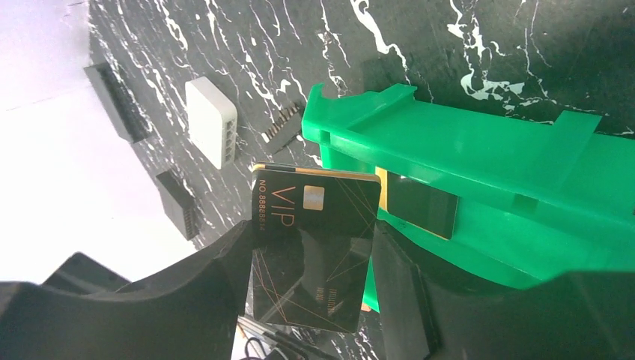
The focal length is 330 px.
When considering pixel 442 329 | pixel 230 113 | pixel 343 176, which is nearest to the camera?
pixel 442 329

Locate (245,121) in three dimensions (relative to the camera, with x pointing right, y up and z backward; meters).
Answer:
(-0.081, 0.069, -0.363)

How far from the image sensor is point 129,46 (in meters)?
0.50

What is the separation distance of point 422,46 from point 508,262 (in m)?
0.15

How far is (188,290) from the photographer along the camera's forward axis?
7.1 cm

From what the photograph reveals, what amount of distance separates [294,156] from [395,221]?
4.97 inches

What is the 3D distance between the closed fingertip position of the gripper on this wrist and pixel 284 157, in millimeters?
205

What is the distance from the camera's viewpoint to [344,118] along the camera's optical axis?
6.61 inches

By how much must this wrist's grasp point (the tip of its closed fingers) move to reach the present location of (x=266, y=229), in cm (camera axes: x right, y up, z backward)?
(-2.1, -0.1, 0.5)

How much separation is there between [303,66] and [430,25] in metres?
0.11

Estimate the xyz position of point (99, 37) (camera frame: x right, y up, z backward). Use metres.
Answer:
(-0.402, 0.268, -0.589)

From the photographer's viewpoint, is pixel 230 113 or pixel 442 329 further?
pixel 230 113

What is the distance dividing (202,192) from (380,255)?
532mm

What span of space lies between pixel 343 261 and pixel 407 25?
0.14 meters

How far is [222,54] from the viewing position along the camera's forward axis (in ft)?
1.09

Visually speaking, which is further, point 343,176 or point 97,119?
point 97,119

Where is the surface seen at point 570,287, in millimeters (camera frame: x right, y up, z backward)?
(28, -12, -36)

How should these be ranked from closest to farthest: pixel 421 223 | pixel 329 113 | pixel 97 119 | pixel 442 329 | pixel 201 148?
pixel 442 329
pixel 329 113
pixel 421 223
pixel 201 148
pixel 97 119

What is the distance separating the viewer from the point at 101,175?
32.71 inches

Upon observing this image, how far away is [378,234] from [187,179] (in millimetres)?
576

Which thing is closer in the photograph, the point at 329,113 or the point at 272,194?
the point at 272,194

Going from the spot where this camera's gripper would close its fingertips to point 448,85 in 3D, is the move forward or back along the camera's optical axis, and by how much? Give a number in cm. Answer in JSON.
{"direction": "forward", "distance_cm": 3.6}

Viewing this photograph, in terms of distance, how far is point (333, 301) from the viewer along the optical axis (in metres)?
0.16

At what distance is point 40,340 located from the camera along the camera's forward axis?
0.04 m

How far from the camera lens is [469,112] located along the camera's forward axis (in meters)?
0.18

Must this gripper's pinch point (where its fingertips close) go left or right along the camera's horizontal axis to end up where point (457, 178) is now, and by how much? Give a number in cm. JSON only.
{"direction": "right", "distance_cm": 5.3}

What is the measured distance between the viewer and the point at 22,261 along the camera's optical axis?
0.73 m
